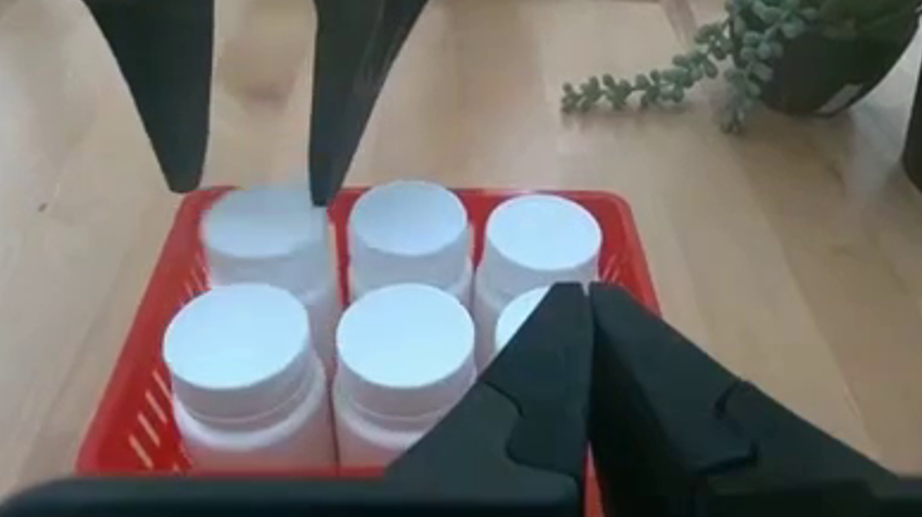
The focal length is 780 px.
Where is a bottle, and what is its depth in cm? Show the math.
Pixel: (239, 353)
Edges: (172, 395), (322, 369)
Size in the image = sqrt((322 - 172)^2 + (395 - 369)^2) = 152 px
Actual size ≈ 3.7 cm
Distance = focal length * actual size / size in the image = 780 * 3.7 / 152 = 19.0 cm
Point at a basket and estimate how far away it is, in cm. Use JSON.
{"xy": [132, 446], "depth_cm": 19.9}
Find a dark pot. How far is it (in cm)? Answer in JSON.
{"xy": [832, 70], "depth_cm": 40.7}
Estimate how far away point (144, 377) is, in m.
0.210
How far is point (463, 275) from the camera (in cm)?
24.6
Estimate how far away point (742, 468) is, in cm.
5.9
